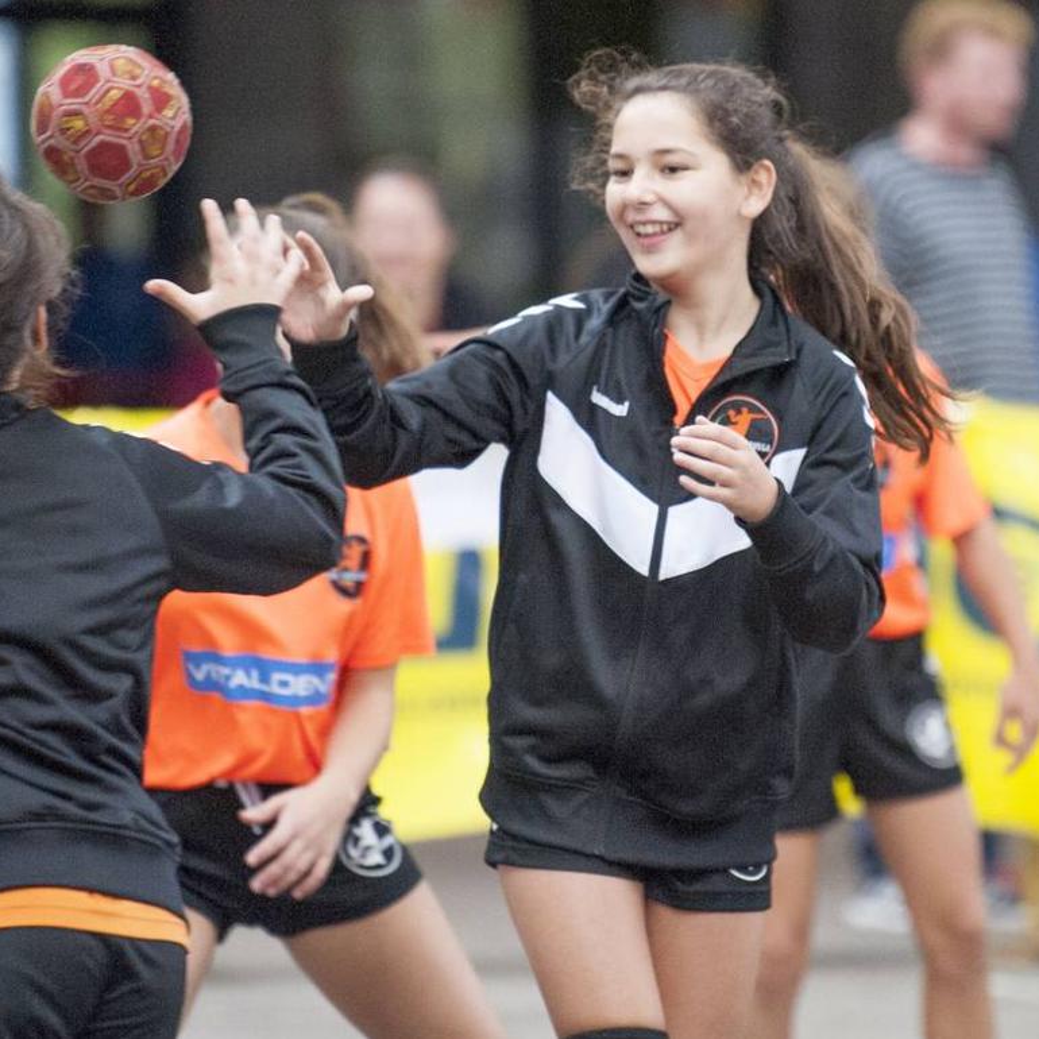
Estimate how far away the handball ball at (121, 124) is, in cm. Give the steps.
Edges: (30, 123), (192, 123)
Physical size ≈ 23.6 cm
Size in the image = 192 - 30 = 162 px
Focal length ≈ 5470 px
Depth = focal length × physical size / size in the image = 5470 × 23.6 / 162 = 796.9 cm
